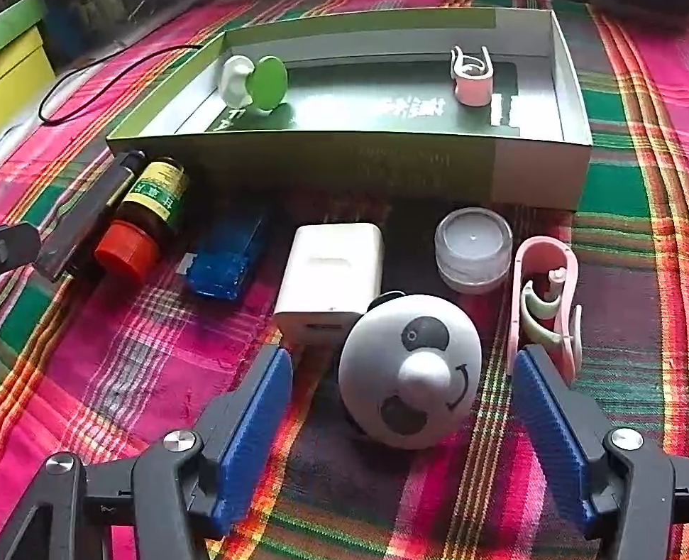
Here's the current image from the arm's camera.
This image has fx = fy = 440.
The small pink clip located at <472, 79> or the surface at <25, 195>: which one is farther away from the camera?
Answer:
The surface at <25, 195>.
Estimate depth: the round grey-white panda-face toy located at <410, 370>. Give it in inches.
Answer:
About 4.5 in.
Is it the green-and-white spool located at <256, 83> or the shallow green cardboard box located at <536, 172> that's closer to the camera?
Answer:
The shallow green cardboard box.
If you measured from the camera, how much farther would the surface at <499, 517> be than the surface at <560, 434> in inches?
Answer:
About 1.2 in.
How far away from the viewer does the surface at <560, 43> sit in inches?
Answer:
About 7.5 in.
